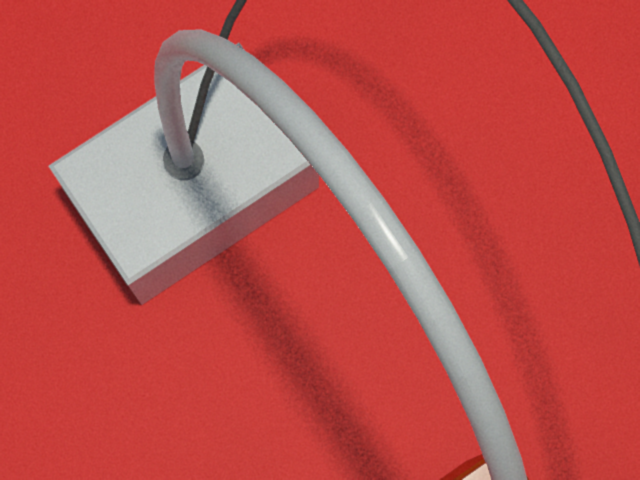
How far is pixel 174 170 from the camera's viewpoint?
0.722 m

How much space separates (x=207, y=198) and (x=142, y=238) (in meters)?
0.035

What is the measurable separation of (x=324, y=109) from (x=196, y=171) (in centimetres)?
10.5

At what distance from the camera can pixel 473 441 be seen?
77.3cm

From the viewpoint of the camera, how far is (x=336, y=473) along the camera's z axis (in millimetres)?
770

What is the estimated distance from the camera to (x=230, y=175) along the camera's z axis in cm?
72.7

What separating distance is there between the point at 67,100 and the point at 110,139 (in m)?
0.083

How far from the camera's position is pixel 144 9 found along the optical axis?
0.811 m

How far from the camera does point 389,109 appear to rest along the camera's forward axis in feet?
2.635

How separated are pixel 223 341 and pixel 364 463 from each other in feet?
0.299

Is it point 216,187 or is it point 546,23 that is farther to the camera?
point 546,23

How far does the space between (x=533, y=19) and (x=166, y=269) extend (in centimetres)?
28.5

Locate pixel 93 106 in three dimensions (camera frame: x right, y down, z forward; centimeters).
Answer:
(-11.4, -6.7, 80.2)

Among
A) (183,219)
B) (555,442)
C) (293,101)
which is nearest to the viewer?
(293,101)

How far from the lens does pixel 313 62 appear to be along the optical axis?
2.648ft

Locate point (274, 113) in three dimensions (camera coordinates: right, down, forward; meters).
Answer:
(-0.012, -0.035, 0.433)

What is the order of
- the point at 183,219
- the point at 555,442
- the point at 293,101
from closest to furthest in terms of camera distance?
the point at 293,101
the point at 183,219
the point at 555,442

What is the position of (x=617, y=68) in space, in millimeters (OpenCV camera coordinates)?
(152, -87, 808)

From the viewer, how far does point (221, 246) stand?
30.47 inches

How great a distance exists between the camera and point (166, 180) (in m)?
0.726

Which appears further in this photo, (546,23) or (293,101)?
(546,23)

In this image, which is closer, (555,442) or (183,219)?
(183,219)

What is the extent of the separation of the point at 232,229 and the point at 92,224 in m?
0.069
